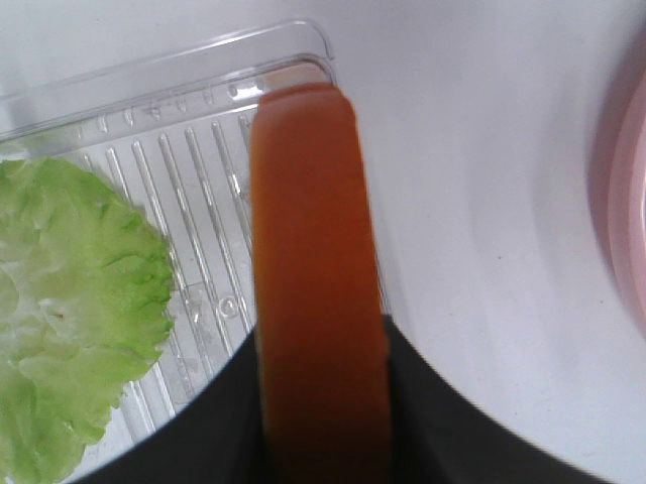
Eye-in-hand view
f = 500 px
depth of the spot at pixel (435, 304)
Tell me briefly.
Roughly 21.4cm from the viewpoint.
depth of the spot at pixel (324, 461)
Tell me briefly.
Roughly 7.0cm from the viewpoint.
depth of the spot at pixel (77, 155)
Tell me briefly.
Roughly 20.8cm from the viewpoint.
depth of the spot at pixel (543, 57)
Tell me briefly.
Roughly 19.4cm from the viewpoint.
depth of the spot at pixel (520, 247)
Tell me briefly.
Roughly 20.8cm from the viewpoint.
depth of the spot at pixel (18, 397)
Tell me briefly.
Roughly 16.8cm from the viewpoint.
